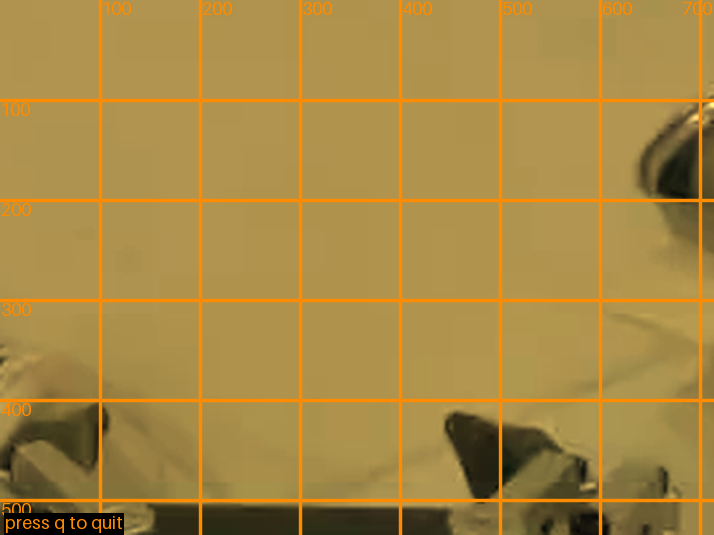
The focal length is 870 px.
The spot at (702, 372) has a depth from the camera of 40.8 cm.
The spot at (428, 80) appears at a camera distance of 66.7 cm.
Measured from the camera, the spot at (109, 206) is 70.2 cm away.
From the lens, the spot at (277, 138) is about 68.3 cm away.
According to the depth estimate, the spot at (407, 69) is 66.6 cm from the camera.
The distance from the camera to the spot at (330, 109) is 67.6 cm.
